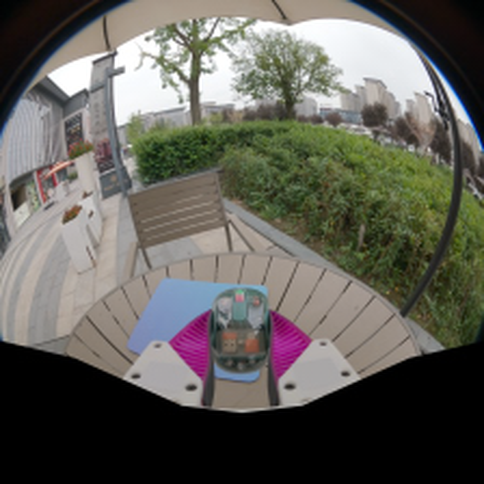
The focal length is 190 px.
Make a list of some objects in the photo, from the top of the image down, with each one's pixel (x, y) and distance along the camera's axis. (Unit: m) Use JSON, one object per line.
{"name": "green tree", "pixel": [135, 124], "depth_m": 3.556}
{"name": "green hedge", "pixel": [160, 156], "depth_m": 2.744}
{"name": "brown slatted chair", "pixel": [171, 210], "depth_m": 0.900}
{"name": "white planter", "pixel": [96, 225], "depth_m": 2.174}
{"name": "blue mouse pad", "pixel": [176, 303], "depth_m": 0.384}

